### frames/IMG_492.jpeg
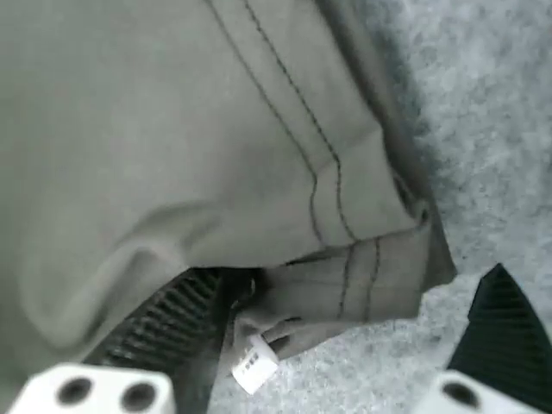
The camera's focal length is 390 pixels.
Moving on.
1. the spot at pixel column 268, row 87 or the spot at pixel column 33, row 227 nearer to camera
spot at pixel column 268, row 87
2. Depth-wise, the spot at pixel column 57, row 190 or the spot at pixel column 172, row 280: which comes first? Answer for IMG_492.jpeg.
spot at pixel column 172, row 280
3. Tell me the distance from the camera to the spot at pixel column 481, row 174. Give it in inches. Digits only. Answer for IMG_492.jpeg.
4.3
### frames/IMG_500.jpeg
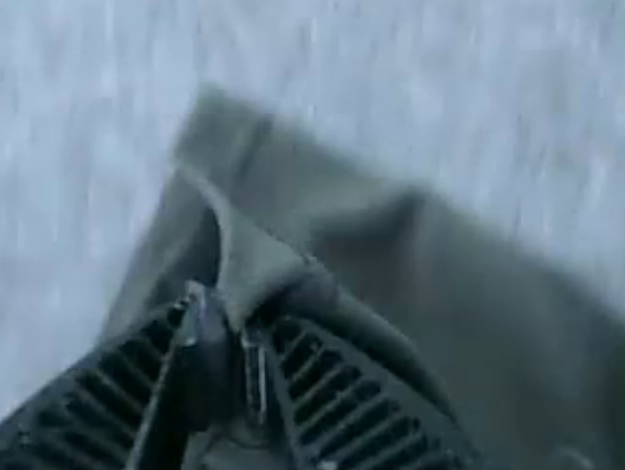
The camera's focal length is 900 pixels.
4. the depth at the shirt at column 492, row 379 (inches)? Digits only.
8.5
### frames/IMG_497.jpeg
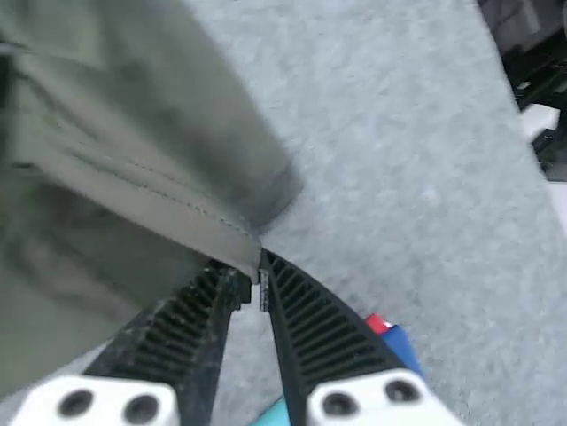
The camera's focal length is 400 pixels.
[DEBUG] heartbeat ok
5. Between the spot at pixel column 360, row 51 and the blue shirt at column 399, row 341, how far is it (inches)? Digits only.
8.1
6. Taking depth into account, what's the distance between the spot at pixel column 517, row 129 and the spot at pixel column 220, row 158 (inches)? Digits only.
10.3
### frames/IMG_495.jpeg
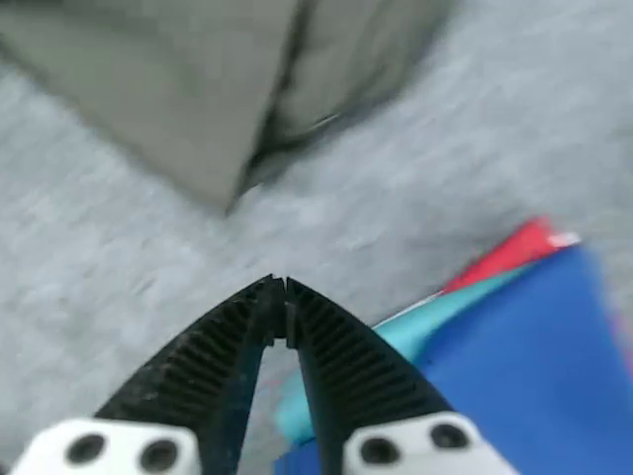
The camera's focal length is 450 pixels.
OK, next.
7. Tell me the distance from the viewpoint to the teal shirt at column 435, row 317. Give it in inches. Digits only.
7.1
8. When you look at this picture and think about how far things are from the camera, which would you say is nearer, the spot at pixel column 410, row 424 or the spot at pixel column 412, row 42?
spot at pixel column 410, row 424
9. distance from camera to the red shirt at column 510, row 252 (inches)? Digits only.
7.5
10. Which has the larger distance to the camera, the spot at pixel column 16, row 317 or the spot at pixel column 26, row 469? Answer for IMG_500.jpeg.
spot at pixel column 16, row 317
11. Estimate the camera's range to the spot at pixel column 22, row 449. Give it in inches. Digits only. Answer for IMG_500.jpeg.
3.7
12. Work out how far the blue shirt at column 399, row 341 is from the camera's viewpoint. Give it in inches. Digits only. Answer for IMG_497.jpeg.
10.8
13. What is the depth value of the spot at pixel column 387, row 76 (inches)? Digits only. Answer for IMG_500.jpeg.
9.6
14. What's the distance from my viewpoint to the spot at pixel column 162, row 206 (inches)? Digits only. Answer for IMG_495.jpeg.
7.6
